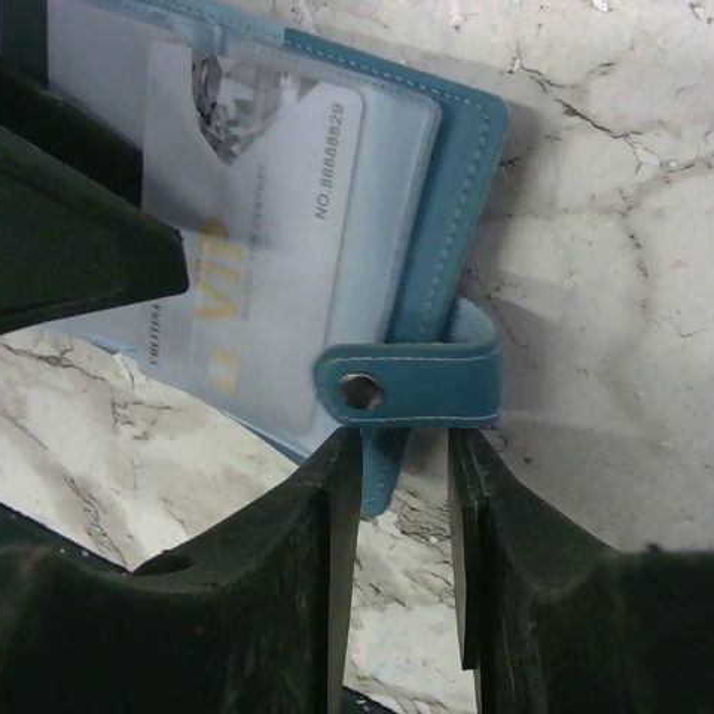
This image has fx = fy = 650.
Looking at this photo, what's the depth of the pale VIP card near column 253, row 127?
Answer:
Approx. 14.2 centimetres.
Relative to where the hand is now, is the pale VIP card left or right?
Answer:
Left.
